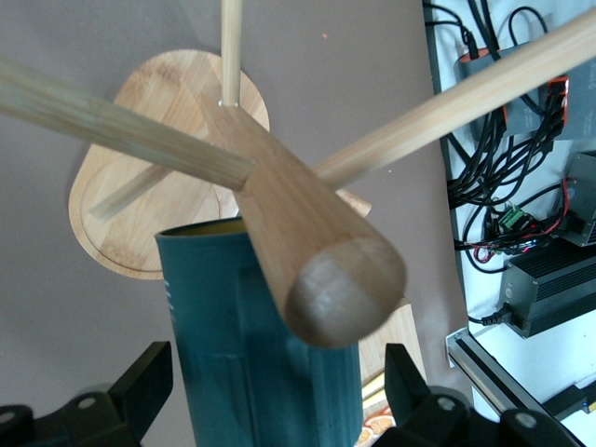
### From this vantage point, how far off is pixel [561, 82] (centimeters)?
About 37.8 cm

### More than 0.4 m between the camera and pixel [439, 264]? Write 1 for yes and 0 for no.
1

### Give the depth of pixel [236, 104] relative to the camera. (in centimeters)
About 19.0 cm

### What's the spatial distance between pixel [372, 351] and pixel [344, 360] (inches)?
About 16.2 in

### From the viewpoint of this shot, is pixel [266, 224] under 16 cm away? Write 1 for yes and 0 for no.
1

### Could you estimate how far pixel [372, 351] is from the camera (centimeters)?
About 49.8 cm

